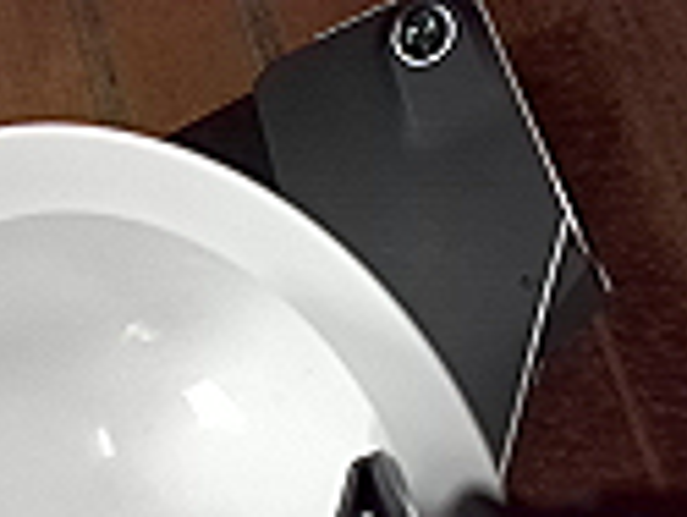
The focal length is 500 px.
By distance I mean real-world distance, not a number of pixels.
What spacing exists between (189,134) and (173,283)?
17.19 inches

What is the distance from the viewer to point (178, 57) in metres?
0.84

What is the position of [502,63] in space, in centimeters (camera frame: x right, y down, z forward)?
(12.9, -15.8, 40.4)

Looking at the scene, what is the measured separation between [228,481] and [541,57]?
65.3 cm

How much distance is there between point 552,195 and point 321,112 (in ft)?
0.71

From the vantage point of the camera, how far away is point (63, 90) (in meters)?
0.92

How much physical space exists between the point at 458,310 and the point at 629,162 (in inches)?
14.67

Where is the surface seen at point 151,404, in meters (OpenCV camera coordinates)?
(-0.063, 0.048, 0.162)

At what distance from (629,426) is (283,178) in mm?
499

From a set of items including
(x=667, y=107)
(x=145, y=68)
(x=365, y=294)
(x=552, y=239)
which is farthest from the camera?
(x=145, y=68)

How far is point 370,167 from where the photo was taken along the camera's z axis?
437 mm

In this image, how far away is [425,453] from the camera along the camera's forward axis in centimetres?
11.9

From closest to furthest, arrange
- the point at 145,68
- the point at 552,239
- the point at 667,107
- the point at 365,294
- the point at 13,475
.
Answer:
the point at 365,294, the point at 13,475, the point at 552,239, the point at 667,107, the point at 145,68

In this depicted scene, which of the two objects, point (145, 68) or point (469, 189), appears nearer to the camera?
point (469, 189)

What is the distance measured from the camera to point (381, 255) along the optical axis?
418 mm

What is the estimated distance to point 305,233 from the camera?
127mm

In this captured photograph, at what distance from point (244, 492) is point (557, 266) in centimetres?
29.1

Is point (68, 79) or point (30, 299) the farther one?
point (68, 79)

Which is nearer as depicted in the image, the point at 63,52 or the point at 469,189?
the point at 469,189

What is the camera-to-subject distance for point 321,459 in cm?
15.3

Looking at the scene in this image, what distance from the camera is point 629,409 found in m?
0.60

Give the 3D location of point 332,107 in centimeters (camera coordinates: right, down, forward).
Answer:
(-1.0, -13.9, 45.7)

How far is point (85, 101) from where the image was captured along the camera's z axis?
2.968 ft
